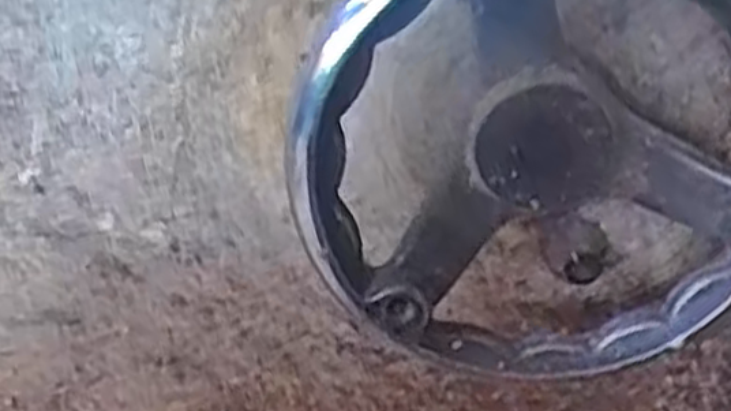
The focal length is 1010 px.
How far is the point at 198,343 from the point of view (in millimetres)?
420

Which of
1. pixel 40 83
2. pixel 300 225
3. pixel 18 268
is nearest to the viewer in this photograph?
pixel 300 225

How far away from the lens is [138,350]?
0.422m

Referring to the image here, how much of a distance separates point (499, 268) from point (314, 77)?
131mm

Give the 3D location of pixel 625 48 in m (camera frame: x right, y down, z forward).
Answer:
(0.089, -0.054, 0.347)

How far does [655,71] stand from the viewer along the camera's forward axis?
35.1cm

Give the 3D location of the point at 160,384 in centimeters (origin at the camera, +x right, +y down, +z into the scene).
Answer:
(-8.7, 7.5, 43.0)

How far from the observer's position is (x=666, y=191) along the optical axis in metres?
0.331

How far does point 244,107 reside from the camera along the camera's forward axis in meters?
0.363

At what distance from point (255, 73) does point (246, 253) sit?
0.080 metres

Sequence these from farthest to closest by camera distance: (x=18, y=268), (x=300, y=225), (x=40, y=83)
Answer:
(x=18, y=268) → (x=40, y=83) → (x=300, y=225)

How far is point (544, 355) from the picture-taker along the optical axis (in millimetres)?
350

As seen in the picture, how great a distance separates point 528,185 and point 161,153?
5.42 inches

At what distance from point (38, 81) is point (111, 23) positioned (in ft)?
0.134

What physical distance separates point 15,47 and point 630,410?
27.9cm

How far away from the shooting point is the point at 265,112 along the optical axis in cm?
36.3

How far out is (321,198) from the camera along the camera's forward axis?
12.61 inches

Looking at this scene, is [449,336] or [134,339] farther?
[134,339]

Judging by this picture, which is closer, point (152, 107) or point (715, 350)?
point (152, 107)

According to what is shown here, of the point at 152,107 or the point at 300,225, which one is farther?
the point at 152,107

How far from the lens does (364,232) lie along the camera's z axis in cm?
39.4

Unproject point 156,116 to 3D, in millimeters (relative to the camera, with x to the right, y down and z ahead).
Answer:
(-76, -32, 367)

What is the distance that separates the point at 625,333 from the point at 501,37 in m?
0.111
